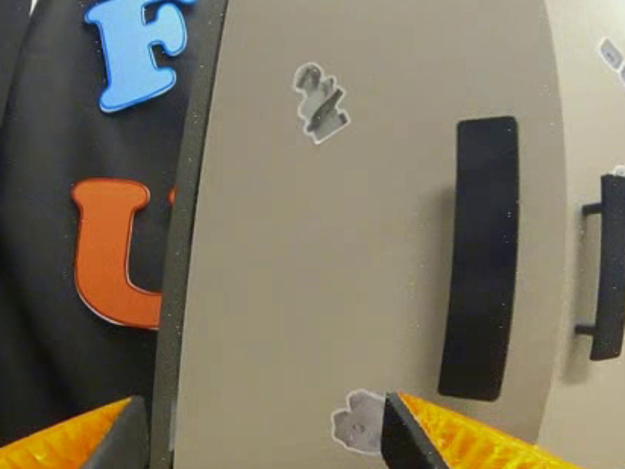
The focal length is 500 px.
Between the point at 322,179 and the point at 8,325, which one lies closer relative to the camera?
the point at 322,179

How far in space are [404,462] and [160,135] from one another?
2.772ft

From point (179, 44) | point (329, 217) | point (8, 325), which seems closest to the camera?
point (329, 217)

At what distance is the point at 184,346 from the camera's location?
0.339 m

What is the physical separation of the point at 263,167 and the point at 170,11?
762 mm

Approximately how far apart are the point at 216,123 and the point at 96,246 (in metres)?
0.577

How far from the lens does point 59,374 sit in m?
0.780

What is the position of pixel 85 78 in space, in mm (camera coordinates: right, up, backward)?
(-455, 351, -850)

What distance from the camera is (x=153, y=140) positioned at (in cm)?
85.8

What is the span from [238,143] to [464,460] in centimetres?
28.2

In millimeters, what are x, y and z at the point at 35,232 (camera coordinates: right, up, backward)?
(-503, -7, -784)

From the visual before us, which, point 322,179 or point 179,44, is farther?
point 179,44

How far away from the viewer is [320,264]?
30.0cm

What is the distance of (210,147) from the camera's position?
34.7cm

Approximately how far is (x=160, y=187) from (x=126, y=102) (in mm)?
206

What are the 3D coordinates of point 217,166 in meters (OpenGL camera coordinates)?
(-0.069, 0.056, -0.343)

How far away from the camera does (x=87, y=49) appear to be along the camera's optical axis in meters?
0.856

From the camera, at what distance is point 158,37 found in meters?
0.865

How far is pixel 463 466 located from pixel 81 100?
3.131 ft

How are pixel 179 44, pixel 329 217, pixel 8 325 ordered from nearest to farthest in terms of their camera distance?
pixel 329 217 < pixel 8 325 < pixel 179 44

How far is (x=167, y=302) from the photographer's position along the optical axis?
346 mm

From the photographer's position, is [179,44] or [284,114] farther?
[179,44]

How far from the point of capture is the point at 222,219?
0.336 metres
